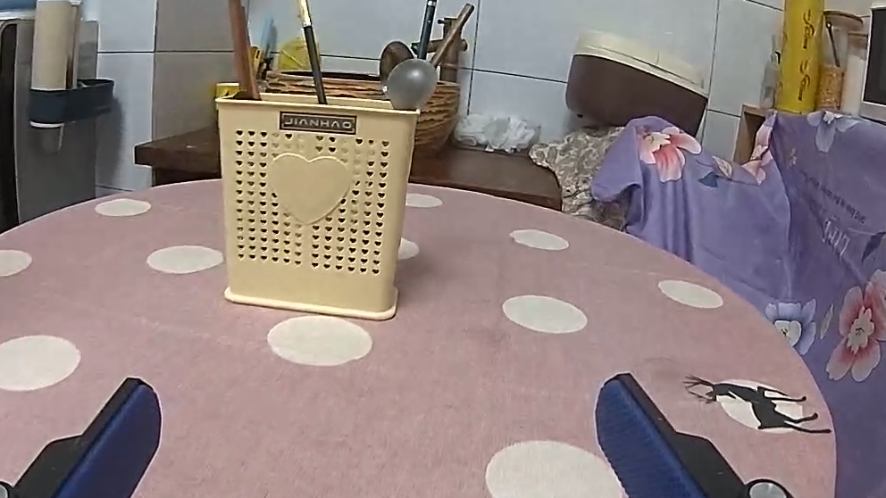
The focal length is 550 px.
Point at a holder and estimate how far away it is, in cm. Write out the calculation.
Pixel: (313, 178)
Edges: (224, 194), (404, 213)
Span in pixels = sqrt((404 - 224)**2 + (213 - 194)**2) = 181 px
Actual span ~ 13.1 cm
Distance = focal length * actual span / span in pixels = 550 * 13.1 / 181 = 39.8 cm
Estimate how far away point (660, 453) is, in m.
0.081
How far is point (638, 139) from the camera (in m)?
0.812
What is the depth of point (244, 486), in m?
0.230
